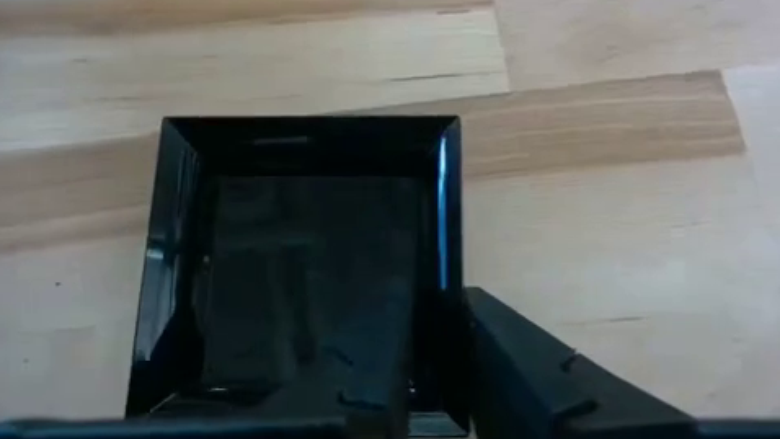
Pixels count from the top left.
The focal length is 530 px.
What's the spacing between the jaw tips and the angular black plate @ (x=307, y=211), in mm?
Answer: 35 millimeters from the fingertips.
